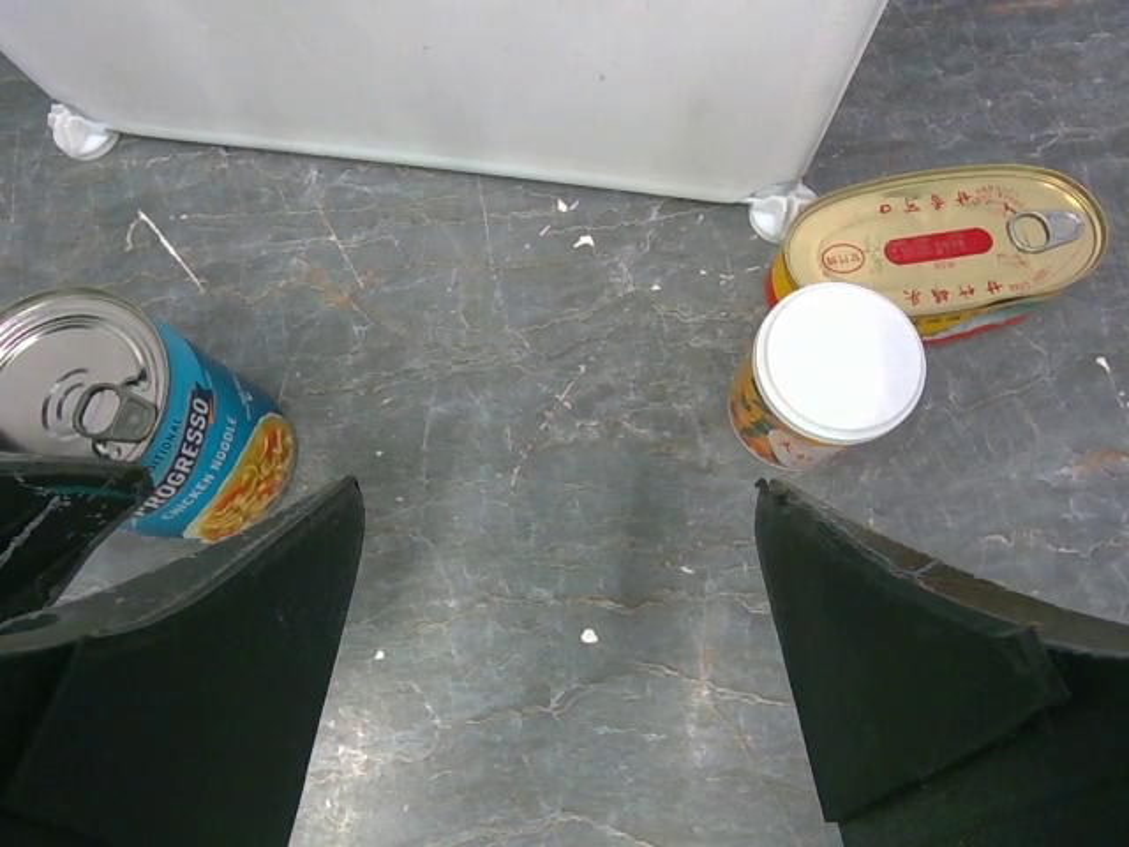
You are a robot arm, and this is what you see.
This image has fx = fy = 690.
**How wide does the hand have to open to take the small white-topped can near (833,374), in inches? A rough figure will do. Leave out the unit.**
3

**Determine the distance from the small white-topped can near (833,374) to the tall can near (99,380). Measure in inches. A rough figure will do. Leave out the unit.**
11

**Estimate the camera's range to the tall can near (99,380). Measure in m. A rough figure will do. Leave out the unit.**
0.25

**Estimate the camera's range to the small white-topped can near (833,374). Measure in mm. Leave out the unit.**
268

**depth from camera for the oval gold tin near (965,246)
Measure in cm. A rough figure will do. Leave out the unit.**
32

